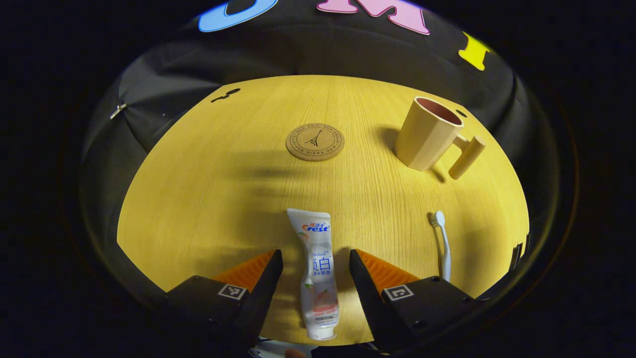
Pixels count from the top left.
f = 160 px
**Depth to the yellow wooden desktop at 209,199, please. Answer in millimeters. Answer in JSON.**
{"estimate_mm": 177}

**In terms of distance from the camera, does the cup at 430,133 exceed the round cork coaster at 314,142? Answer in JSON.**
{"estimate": false}

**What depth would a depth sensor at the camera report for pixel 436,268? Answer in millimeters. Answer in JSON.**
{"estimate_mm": 125}

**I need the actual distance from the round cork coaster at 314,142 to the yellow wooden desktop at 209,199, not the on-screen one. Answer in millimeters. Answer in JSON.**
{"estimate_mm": 178}

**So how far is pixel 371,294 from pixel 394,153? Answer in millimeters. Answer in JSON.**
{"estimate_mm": 220}

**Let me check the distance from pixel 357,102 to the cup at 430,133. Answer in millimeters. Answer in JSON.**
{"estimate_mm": 239}

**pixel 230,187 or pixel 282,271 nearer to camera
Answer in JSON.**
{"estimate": "pixel 282,271"}

